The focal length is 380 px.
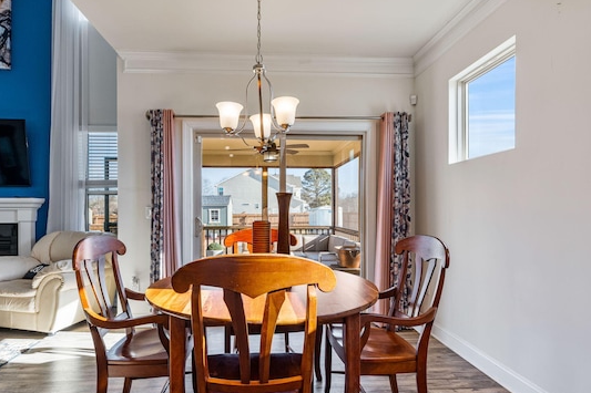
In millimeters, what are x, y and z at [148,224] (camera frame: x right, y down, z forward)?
(-1511, 284, 3765)

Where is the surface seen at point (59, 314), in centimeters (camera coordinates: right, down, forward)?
(-217, 109, 332)

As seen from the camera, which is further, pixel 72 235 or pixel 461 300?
pixel 72 235

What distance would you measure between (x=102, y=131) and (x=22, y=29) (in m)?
1.52

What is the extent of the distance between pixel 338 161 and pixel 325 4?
180 cm

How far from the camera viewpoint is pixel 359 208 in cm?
412

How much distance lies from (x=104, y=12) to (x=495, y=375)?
3.97 m

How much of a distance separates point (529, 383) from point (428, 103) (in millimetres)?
2460

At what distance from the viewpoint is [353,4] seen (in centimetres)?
292

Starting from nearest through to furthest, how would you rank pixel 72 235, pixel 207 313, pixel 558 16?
pixel 207 313
pixel 558 16
pixel 72 235

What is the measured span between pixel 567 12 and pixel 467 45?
3.23 feet

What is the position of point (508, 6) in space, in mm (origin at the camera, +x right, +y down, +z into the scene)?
(1424, -1281, 2647)

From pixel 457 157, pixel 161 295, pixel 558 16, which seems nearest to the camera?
pixel 161 295

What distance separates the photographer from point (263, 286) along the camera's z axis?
120 centimetres

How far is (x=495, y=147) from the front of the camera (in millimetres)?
2894

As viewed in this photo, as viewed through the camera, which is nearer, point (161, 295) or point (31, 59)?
point (161, 295)

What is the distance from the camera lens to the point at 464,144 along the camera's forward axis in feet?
10.9

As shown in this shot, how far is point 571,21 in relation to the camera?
213 centimetres

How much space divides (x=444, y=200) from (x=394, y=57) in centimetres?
157

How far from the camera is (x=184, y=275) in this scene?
1216 mm

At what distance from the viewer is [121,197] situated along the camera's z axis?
3738 millimetres

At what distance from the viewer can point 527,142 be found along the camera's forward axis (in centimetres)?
243

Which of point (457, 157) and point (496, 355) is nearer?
point (496, 355)
